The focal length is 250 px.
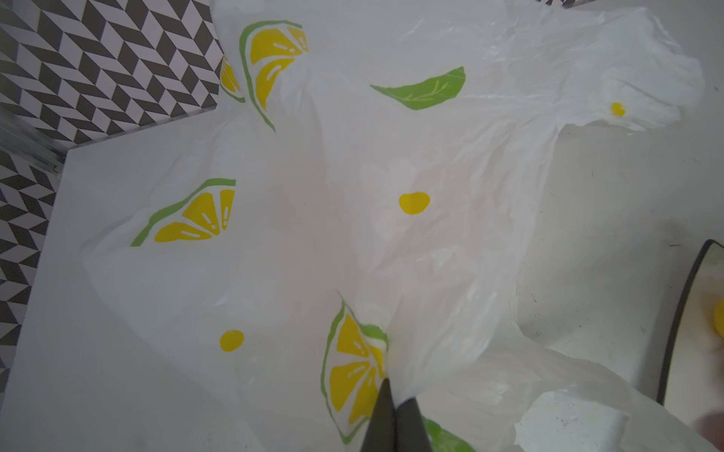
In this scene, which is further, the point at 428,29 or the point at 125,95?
the point at 125,95

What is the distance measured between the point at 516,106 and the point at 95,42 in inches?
19.02

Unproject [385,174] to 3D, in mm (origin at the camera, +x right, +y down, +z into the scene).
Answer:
(2, -27, 111)

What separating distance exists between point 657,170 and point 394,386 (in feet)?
1.356

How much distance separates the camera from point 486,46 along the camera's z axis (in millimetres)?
151

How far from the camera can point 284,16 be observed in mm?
130

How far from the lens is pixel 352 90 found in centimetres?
12.4

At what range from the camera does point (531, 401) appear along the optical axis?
0.681ft

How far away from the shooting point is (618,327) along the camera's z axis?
238 millimetres

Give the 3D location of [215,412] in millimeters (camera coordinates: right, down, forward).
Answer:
(-151, 147, 230)

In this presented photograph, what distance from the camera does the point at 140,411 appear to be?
23.5cm

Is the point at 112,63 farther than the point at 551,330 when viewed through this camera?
Yes

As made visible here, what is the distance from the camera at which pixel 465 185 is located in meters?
0.112

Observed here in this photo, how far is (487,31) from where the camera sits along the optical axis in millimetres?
156

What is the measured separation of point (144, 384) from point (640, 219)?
0.537 meters

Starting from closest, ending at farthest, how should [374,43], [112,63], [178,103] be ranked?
[374,43] → [112,63] → [178,103]

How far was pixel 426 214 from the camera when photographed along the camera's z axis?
10.1 cm

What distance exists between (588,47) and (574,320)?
21.2cm

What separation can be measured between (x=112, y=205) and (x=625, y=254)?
24.21 inches

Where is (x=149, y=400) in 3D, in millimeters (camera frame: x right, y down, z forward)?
(-219, 141, 238)

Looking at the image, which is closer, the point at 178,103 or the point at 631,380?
the point at 631,380

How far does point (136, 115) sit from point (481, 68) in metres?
0.499

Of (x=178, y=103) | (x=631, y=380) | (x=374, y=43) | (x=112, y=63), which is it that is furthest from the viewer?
(x=178, y=103)
